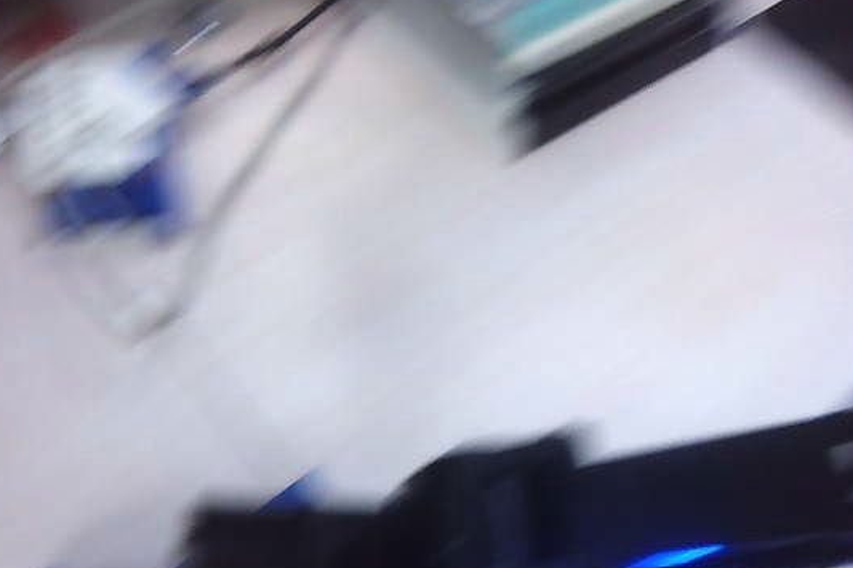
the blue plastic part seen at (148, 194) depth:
54.0 centimetres.
